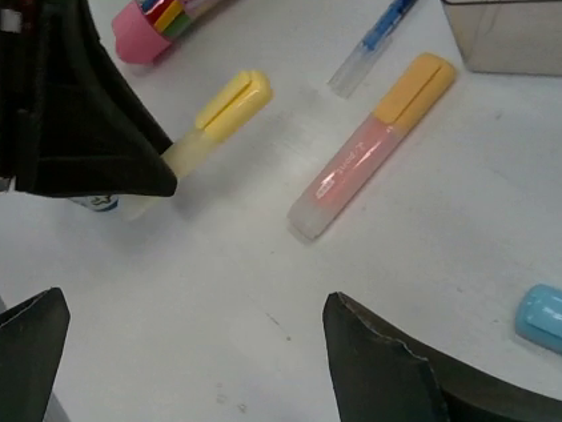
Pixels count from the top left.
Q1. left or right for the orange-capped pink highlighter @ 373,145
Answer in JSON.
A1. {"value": "right"}

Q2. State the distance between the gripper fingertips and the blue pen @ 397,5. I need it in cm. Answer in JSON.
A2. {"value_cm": 24.6}

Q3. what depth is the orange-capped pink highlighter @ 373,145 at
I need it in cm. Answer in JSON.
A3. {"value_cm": 28.1}

